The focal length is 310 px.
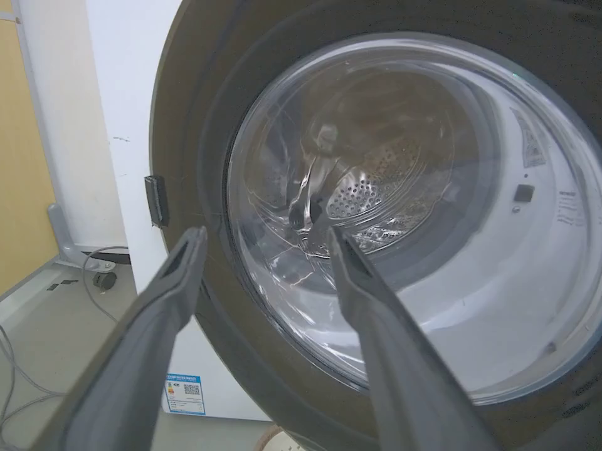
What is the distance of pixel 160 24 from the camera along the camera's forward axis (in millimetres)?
288

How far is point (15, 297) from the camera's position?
79.9cm

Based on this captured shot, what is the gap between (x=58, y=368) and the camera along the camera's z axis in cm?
65.5

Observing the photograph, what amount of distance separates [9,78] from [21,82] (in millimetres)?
34

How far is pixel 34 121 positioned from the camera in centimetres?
78.3

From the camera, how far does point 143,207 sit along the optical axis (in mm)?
368

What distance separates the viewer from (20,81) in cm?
72.4

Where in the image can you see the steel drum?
(364, 188)

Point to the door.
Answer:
(189,126)

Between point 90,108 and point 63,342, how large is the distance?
645mm

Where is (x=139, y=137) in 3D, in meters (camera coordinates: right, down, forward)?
(-0.185, -0.101, 0.332)

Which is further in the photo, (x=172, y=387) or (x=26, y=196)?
(x=26, y=196)

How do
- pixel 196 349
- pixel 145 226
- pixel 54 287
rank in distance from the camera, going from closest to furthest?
pixel 145 226 → pixel 196 349 → pixel 54 287

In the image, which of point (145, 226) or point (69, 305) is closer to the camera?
point (145, 226)

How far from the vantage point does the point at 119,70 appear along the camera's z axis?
0.30 metres

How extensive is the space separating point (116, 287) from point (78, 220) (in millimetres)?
271

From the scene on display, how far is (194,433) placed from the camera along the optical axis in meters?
0.56

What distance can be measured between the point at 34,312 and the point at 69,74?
689 mm

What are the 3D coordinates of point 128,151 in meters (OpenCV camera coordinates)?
(-0.203, -0.086, 0.339)
